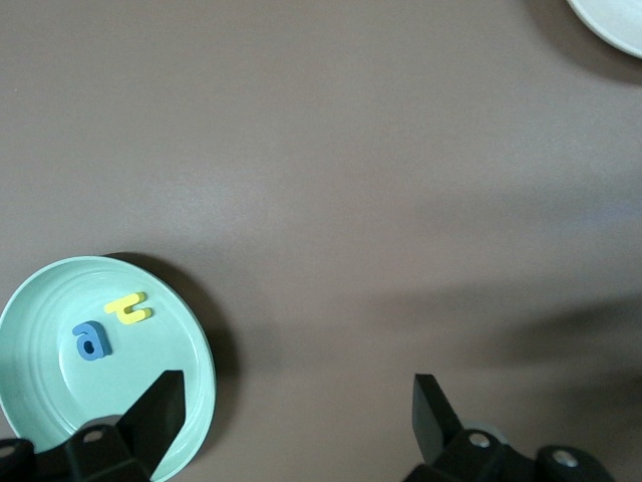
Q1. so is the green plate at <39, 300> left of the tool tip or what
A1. yes

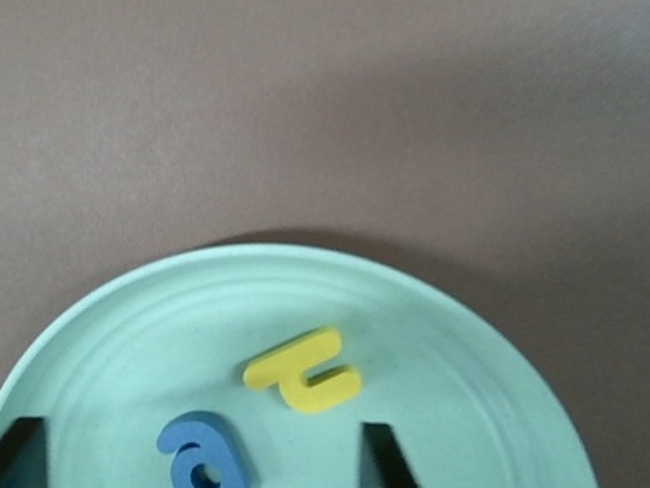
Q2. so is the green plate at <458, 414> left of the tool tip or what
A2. no

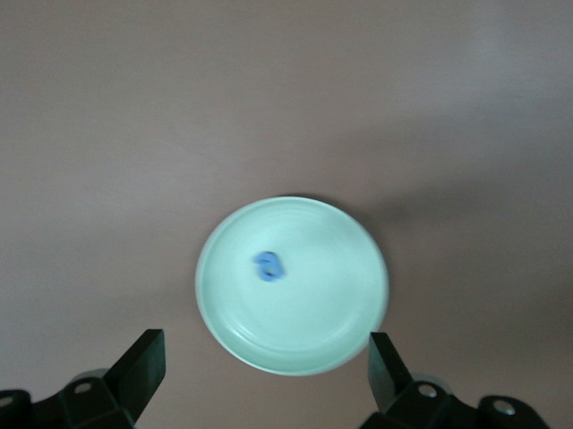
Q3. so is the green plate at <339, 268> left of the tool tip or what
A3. no

